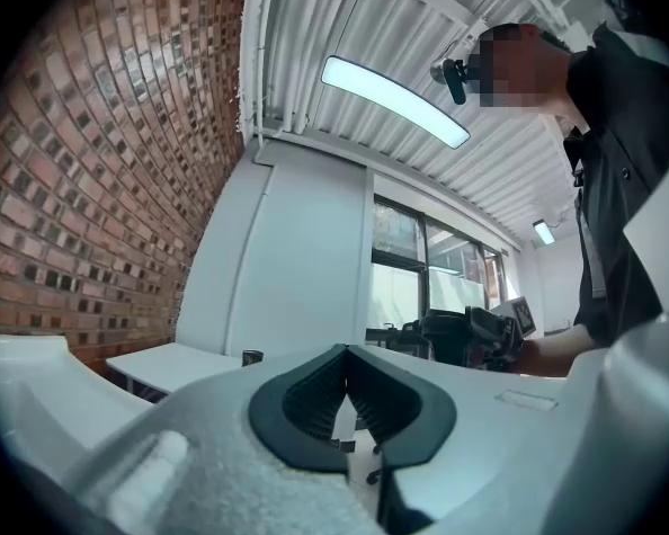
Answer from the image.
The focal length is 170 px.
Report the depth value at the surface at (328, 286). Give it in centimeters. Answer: 129.4
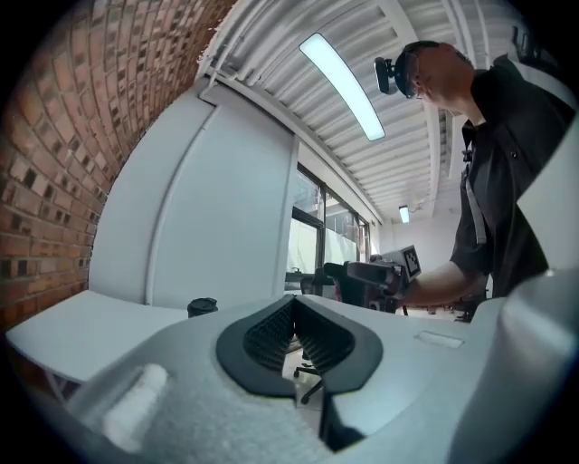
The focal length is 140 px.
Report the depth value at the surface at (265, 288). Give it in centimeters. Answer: 104.3
